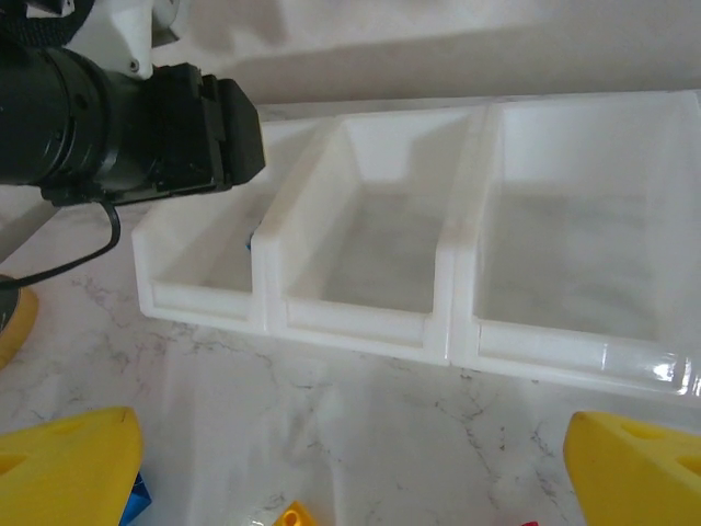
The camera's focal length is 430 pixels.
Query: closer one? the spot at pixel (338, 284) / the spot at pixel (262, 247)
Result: spot at pixel (262, 247)
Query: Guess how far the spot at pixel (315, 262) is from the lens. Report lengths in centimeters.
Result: 32.1
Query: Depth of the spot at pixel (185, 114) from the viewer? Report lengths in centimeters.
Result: 20.8
